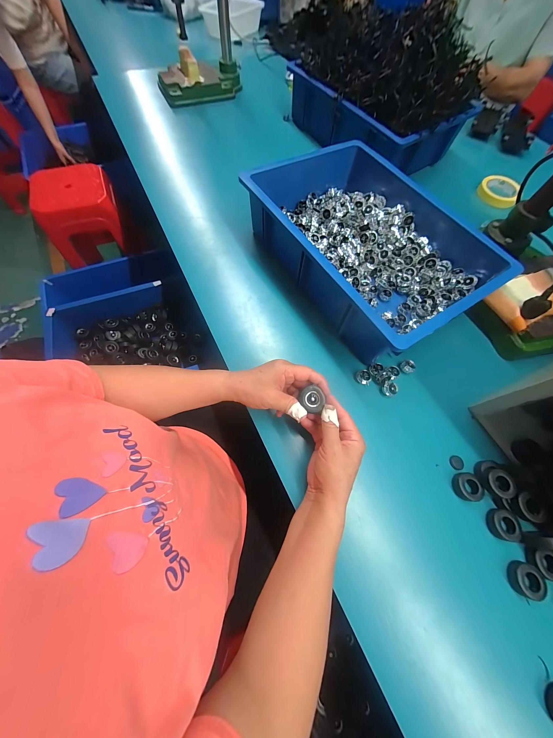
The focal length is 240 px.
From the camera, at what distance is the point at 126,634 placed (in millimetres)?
148

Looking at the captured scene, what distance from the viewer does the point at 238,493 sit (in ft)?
1.513

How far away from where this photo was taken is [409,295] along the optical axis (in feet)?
1.610

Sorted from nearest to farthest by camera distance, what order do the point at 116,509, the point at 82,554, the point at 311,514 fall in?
the point at 82,554
the point at 116,509
the point at 311,514

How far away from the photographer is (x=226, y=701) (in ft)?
0.678

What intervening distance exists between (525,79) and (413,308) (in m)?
1.313

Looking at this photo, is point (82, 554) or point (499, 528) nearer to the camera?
point (82, 554)

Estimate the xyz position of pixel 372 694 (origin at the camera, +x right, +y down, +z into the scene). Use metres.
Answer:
(0.180, 0.609, 0.443)

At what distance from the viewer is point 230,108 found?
871 millimetres

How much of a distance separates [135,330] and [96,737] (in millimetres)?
719

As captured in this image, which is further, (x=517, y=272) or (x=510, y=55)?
(x=510, y=55)

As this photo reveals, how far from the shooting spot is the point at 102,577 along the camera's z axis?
0.155 metres

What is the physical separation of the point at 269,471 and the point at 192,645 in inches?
14.18

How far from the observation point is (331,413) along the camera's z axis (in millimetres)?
317

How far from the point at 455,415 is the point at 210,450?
459 mm

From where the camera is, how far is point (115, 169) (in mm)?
1410

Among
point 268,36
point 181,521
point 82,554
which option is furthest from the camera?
point 268,36

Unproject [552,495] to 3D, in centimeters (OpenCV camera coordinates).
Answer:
(41.8, 19.0, 35.8)

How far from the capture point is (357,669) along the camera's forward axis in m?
0.460

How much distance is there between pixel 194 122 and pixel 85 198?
0.600m

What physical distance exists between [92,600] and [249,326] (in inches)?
15.00

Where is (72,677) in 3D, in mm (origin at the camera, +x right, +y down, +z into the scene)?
(-105, 158, 121)

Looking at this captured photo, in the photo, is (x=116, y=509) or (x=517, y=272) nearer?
(x=116, y=509)
